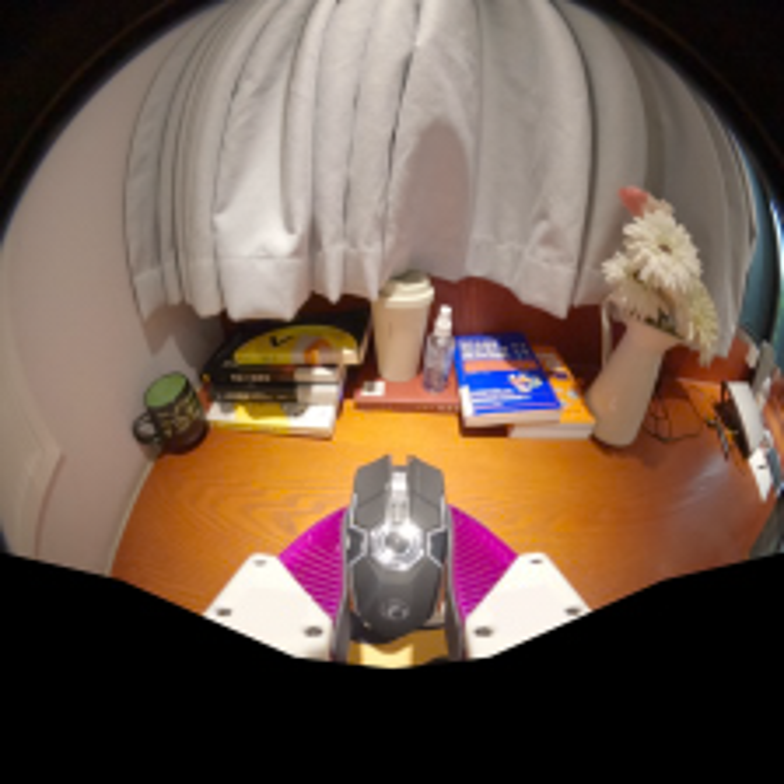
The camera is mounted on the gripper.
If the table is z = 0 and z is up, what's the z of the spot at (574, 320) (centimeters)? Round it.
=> 11
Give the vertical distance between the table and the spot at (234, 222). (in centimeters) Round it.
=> 30
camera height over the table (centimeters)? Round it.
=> 33
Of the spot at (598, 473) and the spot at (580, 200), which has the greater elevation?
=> spot at (580, 200)
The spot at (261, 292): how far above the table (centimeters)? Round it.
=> 22
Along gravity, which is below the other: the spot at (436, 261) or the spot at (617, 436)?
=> spot at (617, 436)
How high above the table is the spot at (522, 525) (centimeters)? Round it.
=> 0
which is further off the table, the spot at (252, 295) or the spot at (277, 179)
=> spot at (277, 179)
